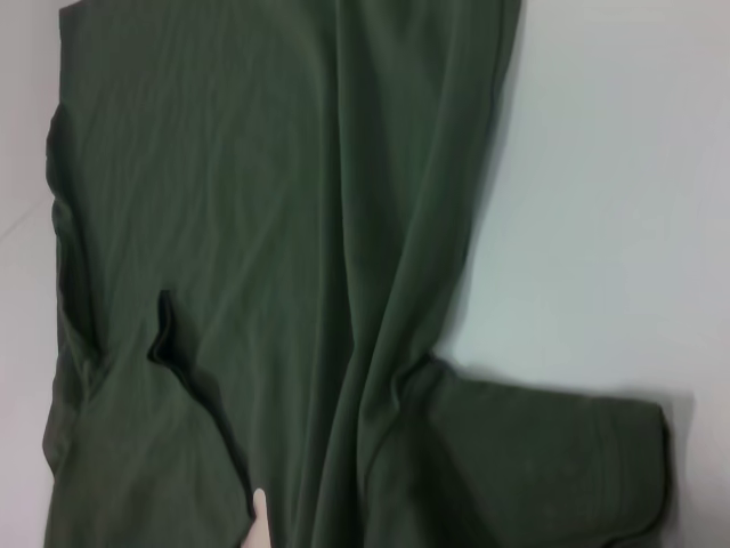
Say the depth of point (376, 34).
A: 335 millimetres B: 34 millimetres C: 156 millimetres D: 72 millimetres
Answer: A
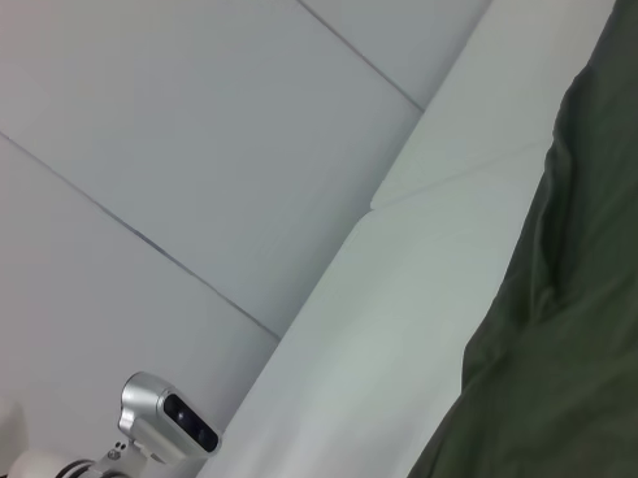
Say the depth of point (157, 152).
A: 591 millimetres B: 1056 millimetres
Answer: B
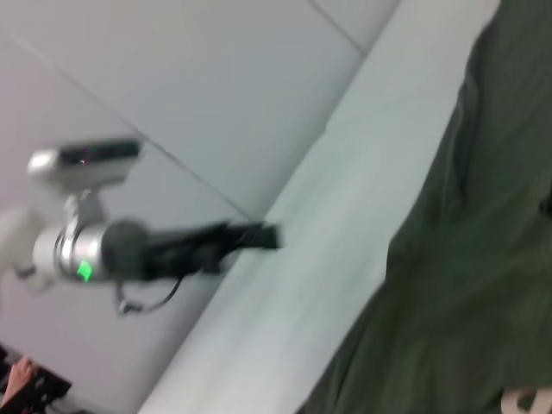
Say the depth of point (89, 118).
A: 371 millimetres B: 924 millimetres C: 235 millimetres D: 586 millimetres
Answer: B
